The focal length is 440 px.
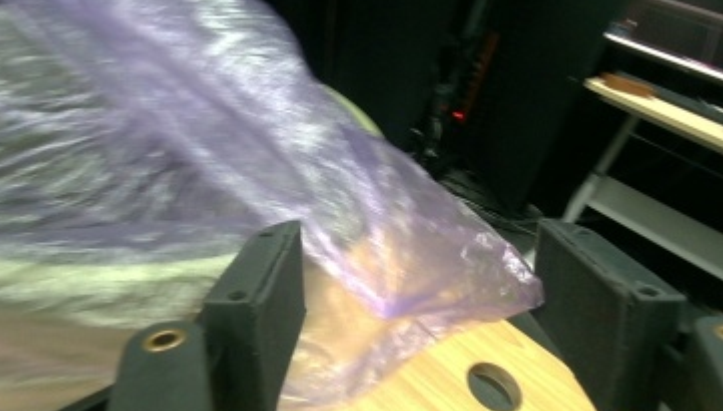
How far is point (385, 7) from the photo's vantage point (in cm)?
150.6

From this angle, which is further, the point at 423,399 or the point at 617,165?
the point at 617,165

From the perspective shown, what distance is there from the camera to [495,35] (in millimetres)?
1887

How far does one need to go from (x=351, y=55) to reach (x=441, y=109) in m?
0.524

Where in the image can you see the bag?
[257,157]

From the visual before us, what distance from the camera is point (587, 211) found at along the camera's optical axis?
1.900 metres

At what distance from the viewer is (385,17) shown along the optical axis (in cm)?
151.7

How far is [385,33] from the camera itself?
1.539 metres

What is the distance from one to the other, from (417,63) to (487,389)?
1342mm

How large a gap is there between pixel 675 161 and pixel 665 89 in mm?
337

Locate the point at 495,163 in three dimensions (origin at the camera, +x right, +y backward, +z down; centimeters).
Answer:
(58.6, -187.4, -18.2)

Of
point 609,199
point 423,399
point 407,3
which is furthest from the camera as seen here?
point 609,199

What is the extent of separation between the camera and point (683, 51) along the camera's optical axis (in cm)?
141.9

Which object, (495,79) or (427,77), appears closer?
(427,77)

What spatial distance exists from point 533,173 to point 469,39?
0.683m

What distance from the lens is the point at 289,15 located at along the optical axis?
57.35 inches

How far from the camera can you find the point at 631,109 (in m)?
1.262

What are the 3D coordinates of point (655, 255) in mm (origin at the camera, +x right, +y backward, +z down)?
(1279, -1820, 217)
